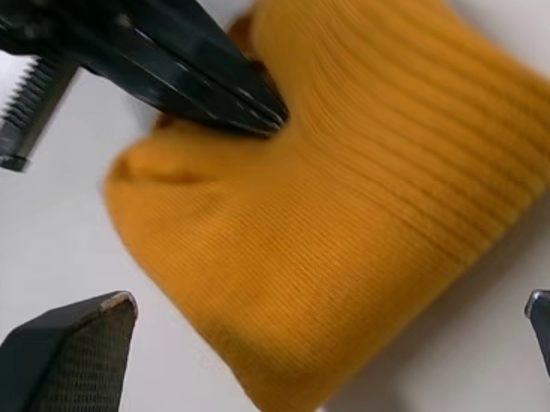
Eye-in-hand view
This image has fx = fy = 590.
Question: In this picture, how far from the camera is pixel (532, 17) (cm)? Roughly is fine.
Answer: Roughly 13 cm.

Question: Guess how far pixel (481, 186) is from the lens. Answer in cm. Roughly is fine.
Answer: It's about 10 cm away.

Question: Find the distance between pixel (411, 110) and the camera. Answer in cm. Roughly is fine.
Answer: Maybe 11 cm.

